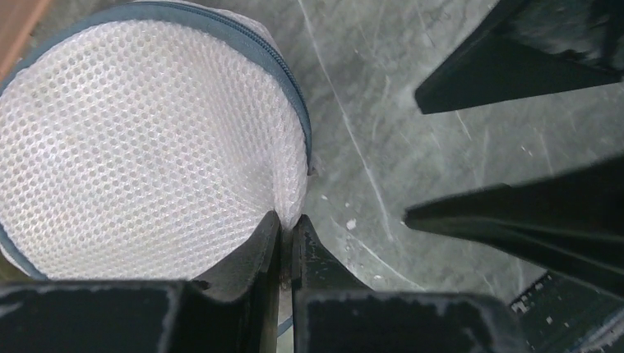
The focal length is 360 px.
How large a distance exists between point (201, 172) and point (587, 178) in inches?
4.98

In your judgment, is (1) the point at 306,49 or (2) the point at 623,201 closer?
(2) the point at 623,201

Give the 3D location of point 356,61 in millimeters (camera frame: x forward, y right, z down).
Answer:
(249, 31, -80)

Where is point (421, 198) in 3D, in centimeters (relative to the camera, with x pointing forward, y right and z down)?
(26.4, 8.1, 1.6)

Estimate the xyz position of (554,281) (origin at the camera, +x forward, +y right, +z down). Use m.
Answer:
(0.275, 0.188, 0.082)

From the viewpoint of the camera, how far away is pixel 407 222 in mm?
135

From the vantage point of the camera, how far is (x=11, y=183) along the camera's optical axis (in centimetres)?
14.1

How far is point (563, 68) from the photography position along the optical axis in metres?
0.125

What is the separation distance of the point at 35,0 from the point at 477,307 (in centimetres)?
30.7

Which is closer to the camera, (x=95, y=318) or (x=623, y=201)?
(x=95, y=318)

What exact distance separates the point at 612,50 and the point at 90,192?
19.8cm

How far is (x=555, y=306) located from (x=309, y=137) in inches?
10.44

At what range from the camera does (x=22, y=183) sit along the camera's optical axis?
14.1 centimetres

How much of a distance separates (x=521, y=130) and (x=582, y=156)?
0.051 metres

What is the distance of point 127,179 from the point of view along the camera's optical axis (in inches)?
5.76

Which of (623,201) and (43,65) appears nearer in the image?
(623,201)

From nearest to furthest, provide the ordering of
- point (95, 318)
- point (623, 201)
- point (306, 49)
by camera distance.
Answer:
point (95, 318)
point (623, 201)
point (306, 49)

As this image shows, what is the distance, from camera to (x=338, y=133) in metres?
0.255

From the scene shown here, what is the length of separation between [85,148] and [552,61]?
179 millimetres

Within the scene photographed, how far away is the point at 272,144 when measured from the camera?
13.1 cm

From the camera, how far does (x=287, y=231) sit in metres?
0.123

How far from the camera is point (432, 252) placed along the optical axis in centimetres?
27.0

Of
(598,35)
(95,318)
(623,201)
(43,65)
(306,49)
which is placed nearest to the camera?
(95,318)
